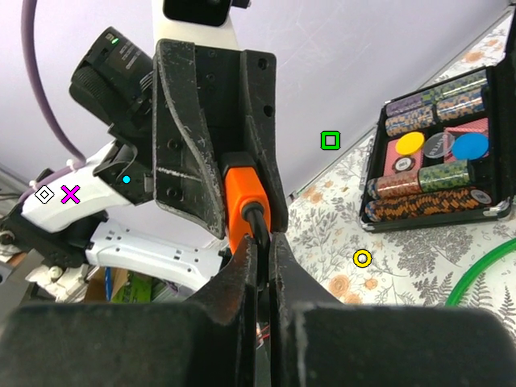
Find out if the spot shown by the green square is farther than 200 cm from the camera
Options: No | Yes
No
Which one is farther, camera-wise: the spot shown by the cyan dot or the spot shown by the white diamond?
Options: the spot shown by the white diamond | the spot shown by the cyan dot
the spot shown by the white diamond
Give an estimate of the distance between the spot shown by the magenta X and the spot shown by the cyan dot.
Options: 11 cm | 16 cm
11 cm
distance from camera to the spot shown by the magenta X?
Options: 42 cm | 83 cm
42 cm
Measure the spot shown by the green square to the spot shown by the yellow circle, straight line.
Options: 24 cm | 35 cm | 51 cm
35 cm
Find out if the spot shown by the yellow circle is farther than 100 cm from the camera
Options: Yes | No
No
